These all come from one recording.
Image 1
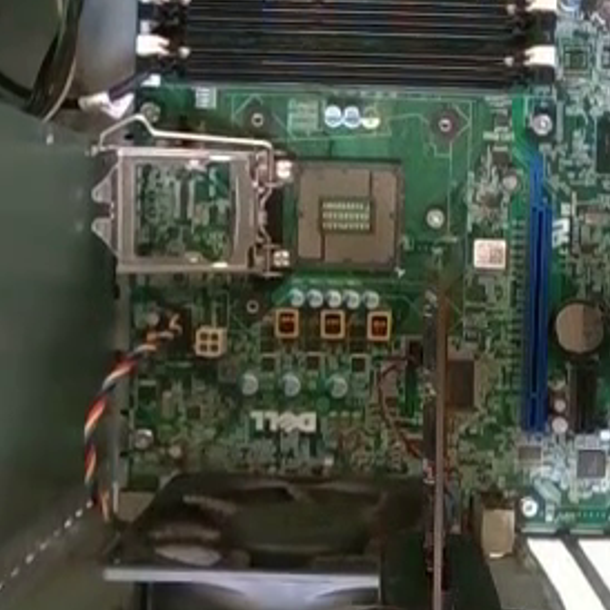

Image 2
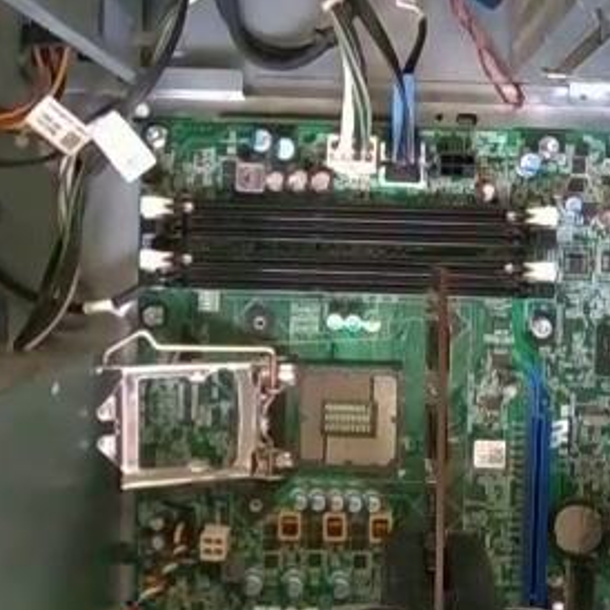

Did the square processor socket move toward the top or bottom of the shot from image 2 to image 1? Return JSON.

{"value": "top"}

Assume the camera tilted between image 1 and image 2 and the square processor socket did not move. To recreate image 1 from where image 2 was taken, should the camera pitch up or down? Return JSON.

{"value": "down"}

